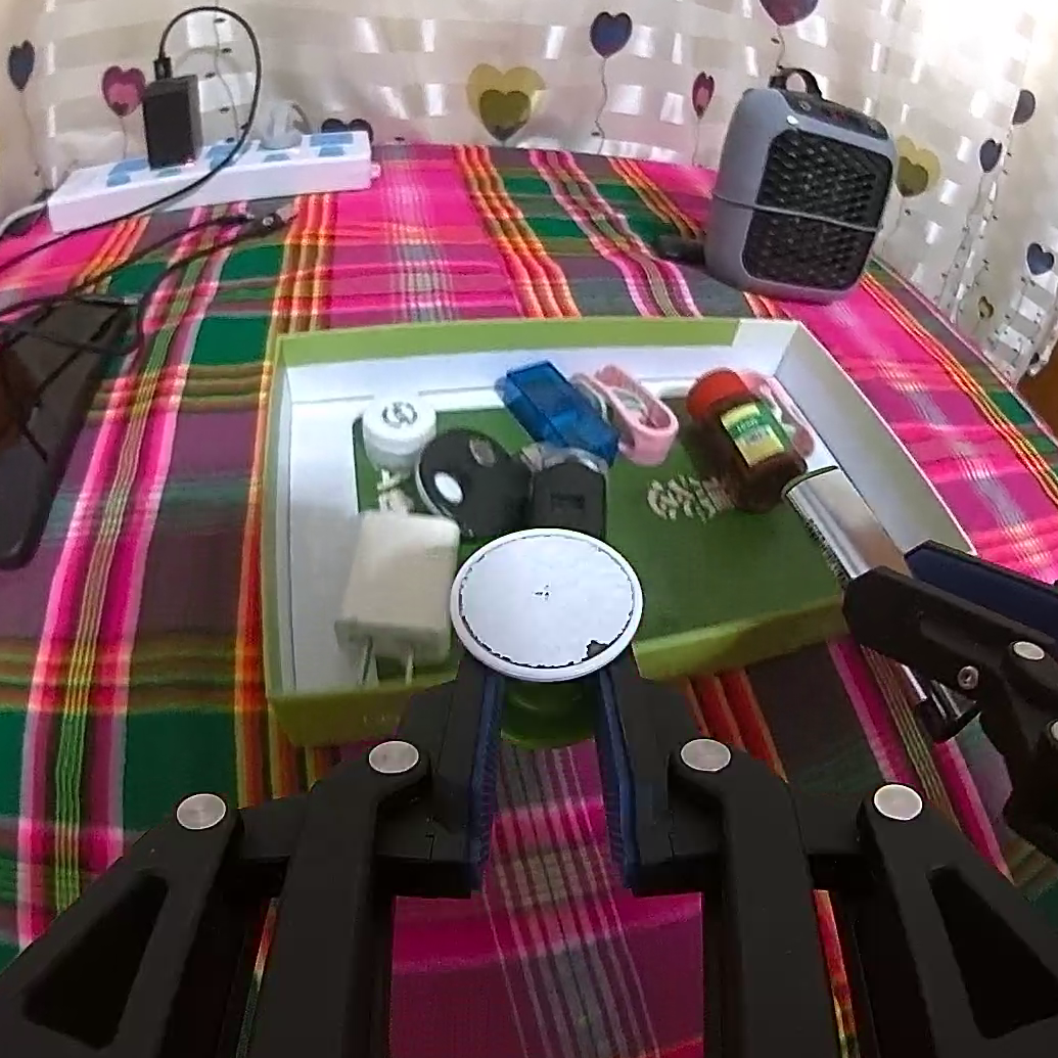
If a sideways scanning beam hits the white round lid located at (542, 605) after the dark phone, is it travelling toward the right or left?
right

If someone denied that the white round lid is nearer the camera than the white power strip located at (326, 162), would they be wrong or right?
wrong

Suppose a sound pulse were emitted from the camera. Which would it hit later, the white power strip or the white round lid?
the white power strip

Making a two-panel strip of the white power strip and the dark phone arranged as they are in the photo, which panel goes on the right, the white power strip or the dark phone?
the white power strip

If the white power strip were pushed a little toward the right edge of the frame, would it get farther from the centre?
no

